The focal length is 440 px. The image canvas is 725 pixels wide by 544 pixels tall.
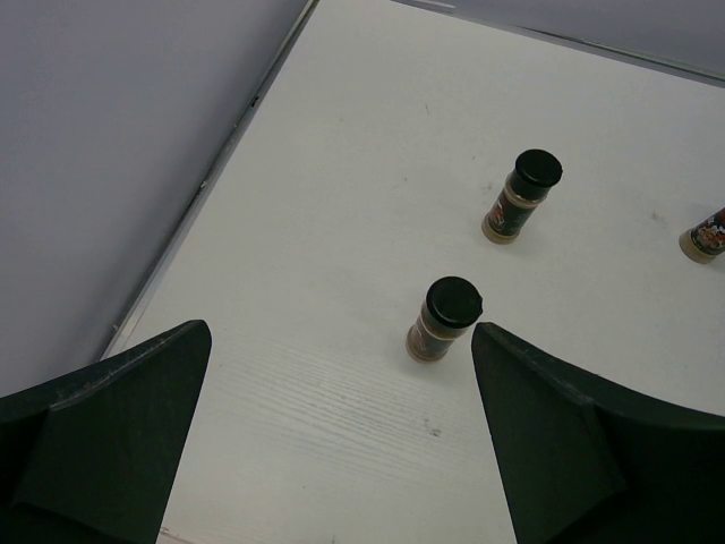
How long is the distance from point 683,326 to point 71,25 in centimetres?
57.8

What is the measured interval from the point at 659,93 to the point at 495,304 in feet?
1.348

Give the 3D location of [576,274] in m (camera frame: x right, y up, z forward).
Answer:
(0.226, 0.004, 0.456)

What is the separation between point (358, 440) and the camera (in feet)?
1.227

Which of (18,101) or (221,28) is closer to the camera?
(18,101)

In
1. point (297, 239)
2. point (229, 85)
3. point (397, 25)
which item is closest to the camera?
point (297, 239)

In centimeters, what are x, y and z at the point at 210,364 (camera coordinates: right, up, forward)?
(-13.2, -7.6, 39.6)

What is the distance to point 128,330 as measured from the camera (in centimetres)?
41.2

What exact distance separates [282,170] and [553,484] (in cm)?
45.3

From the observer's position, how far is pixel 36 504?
0.070 meters

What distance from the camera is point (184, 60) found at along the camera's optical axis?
16.68 inches

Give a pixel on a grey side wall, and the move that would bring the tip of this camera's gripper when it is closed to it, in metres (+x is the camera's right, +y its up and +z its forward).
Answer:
(102,147), offset (-0.202, 0.124, 0.207)

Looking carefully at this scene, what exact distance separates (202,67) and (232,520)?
16.92 inches

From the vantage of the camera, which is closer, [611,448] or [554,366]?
[611,448]

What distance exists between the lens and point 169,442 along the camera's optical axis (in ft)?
0.386

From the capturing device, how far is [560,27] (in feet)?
2.096

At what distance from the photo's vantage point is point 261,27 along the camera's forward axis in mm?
552

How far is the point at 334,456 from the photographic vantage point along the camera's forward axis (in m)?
0.367
